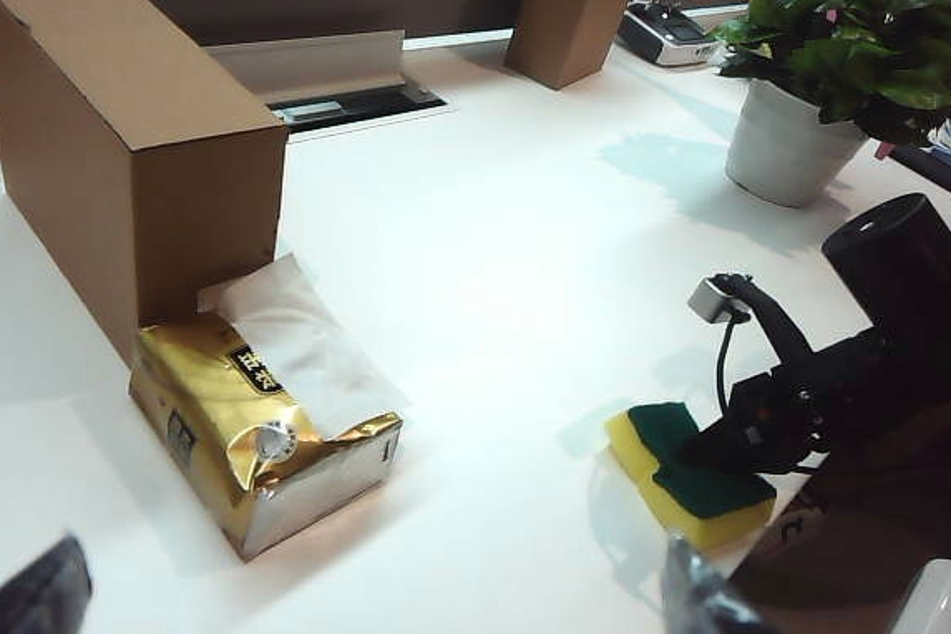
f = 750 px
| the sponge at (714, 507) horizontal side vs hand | right |
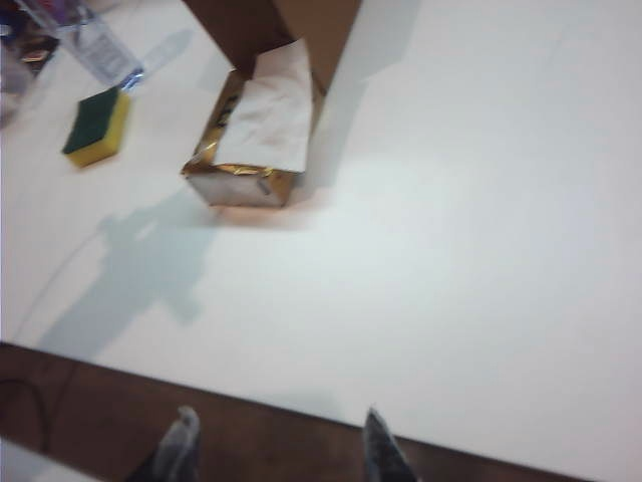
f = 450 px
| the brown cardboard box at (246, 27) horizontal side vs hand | left |
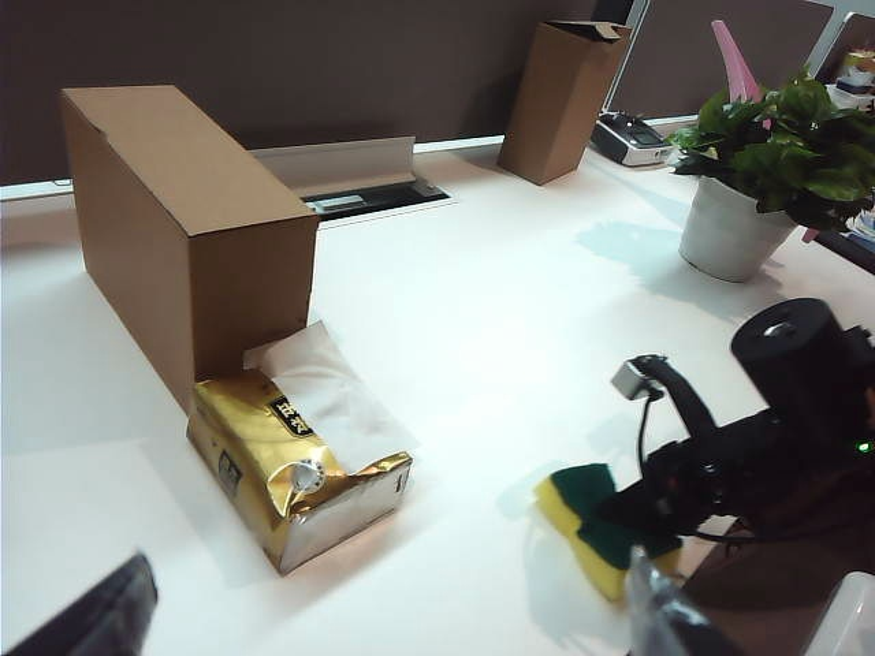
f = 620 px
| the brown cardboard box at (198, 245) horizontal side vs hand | left |
